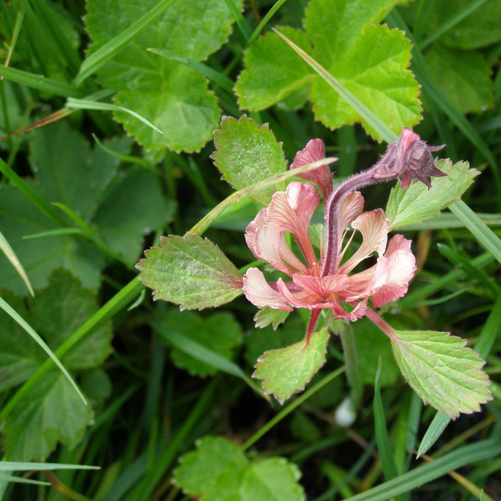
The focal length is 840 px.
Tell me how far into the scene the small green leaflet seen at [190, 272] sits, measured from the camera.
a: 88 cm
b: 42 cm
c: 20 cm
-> c: 20 cm
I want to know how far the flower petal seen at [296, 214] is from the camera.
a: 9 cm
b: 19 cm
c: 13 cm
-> b: 19 cm
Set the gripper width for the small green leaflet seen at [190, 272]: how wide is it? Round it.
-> 2 cm
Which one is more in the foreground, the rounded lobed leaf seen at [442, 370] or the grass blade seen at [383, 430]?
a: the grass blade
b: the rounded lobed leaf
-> b: the rounded lobed leaf
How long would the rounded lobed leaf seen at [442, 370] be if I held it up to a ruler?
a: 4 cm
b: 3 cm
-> b: 3 cm
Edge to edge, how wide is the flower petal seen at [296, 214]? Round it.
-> 1 cm
